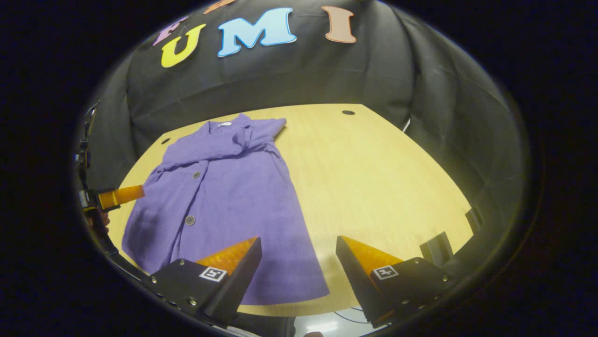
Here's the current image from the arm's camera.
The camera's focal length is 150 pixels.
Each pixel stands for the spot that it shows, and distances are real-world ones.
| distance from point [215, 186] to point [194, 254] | 6.3 in |
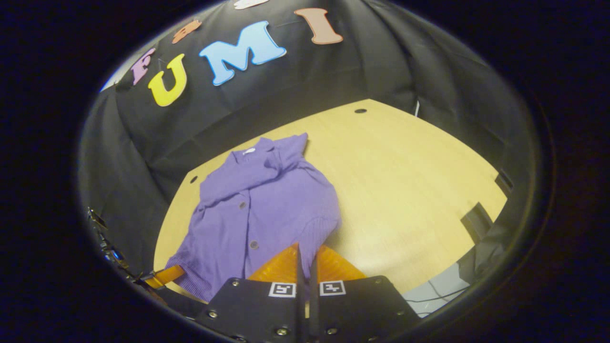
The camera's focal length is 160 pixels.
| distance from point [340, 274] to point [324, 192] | 8.5 in |
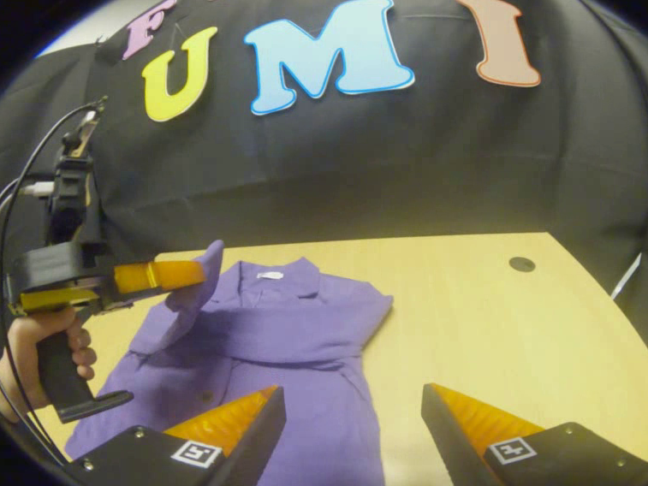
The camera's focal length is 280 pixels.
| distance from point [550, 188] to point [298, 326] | 24.4 in |
